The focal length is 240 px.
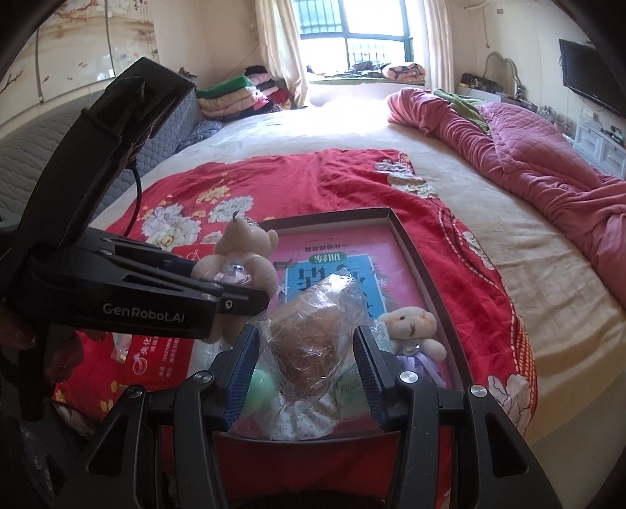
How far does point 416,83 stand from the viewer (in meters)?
2.066

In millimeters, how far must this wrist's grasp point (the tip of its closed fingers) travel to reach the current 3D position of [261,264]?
66

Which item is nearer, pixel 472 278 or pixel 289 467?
pixel 289 467

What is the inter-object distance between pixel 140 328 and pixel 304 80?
9.099 feet

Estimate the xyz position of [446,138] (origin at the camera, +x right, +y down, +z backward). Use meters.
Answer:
(0.487, -0.459, -0.663)

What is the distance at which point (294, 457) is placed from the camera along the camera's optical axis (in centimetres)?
16.3

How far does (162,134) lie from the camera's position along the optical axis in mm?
1087

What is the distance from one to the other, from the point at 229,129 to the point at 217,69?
1562 mm

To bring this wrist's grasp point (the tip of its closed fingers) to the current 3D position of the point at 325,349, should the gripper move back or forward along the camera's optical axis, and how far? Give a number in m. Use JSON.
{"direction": "back", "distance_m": 0.023}

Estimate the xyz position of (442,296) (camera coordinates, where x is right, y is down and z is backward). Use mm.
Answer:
(164, 34, -262)

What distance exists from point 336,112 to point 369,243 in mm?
1240

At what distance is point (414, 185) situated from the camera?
1.578ft

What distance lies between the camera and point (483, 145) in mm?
513

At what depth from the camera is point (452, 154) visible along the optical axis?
0.627 metres

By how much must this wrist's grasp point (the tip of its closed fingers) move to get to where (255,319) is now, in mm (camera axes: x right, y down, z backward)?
(-36, -3, -25)

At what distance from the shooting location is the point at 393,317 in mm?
223

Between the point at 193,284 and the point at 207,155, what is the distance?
99.3 cm

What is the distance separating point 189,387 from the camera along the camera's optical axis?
0.067m

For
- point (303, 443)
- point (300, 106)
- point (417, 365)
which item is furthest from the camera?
point (300, 106)

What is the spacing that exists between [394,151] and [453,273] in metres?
0.476

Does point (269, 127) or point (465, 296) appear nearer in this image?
point (465, 296)

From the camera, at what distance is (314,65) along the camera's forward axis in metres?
2.427

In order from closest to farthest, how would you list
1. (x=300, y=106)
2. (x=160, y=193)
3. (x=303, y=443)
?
(x=303, y=443), (x=160, y=193), (x=300, y=106)

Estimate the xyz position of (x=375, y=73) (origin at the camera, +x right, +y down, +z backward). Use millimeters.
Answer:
(815, -2374, -2146)

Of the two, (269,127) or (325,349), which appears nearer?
(325,349)

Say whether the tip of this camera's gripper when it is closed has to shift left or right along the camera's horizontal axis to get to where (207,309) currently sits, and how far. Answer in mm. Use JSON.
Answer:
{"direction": "left", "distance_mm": 42}

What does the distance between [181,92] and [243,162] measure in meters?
0.659
